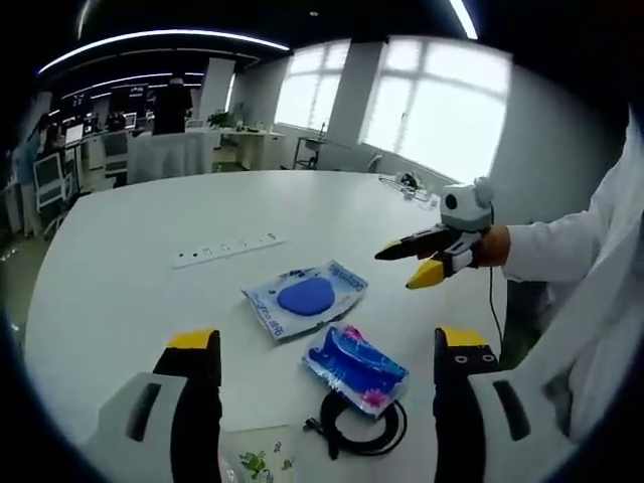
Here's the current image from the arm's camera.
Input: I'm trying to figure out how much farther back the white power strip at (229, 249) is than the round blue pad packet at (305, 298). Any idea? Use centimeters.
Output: 7.9
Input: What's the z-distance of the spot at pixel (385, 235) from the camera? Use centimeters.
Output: 67.4
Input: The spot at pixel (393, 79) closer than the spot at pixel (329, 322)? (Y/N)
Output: N
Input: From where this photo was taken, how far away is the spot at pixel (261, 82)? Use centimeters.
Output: 403.0
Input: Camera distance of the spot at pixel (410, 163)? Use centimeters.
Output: 223.9
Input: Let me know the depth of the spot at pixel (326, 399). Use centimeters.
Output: 20.6
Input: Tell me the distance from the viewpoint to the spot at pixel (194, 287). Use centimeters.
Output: 31.6
